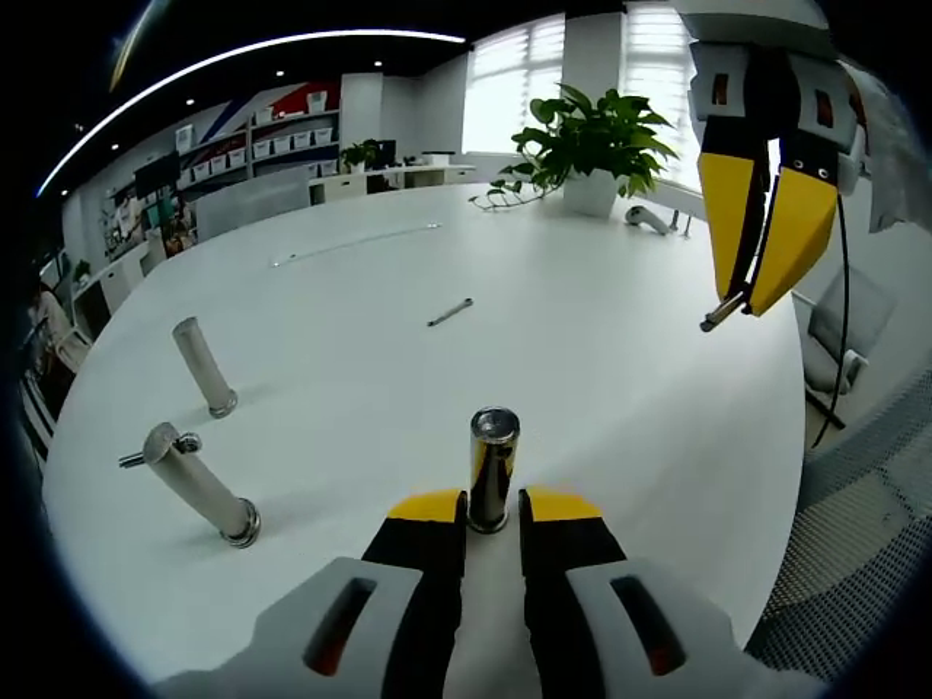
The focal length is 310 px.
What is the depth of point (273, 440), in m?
0.136
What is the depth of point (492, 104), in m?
2.792
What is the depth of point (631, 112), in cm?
48.7
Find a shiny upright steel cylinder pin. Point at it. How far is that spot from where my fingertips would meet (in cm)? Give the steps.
Where the fingertips would meet: at (496, 497), depth ≈ 11.6 cm
Shiny upright steel cylinder pin: at (492, 444), depth ≈ 8.1 cm
Forward = object depth - fingertip depth = 8.1 - 11.6 = -3.5 cm
Right of the fingertips ≈ -0.2 cm
Down from the fingertips ≈ -3.4 cm
Distance = √(forward² + right² + down²) = √((-3.5)² + (-0.2)² + (-3.4)²) = 4.9 cm
